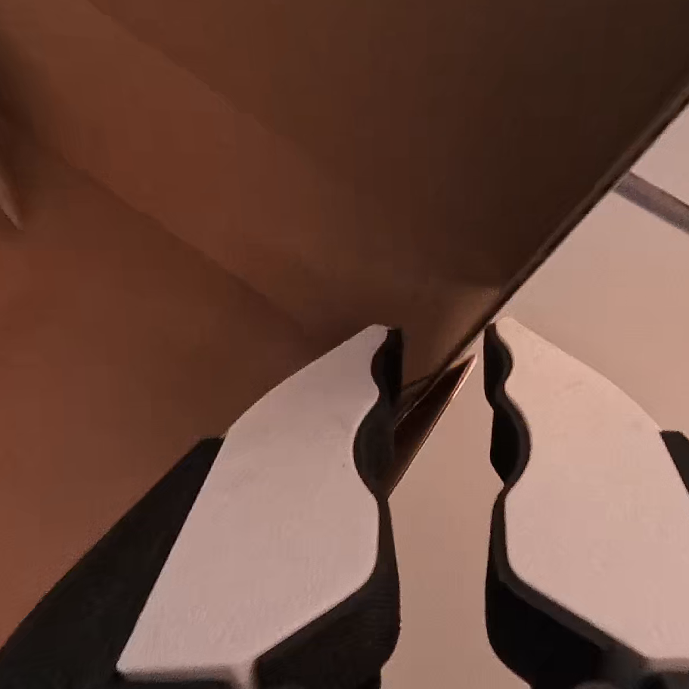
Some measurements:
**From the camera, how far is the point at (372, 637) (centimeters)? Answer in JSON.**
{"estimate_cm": 7.2}

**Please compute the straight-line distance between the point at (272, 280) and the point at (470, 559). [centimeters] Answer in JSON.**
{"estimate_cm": 17.9}

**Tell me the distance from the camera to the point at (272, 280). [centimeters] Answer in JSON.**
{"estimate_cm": 31.1}

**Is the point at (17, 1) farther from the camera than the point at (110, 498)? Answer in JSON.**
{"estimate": false}

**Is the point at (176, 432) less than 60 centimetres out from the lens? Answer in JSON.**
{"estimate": true}

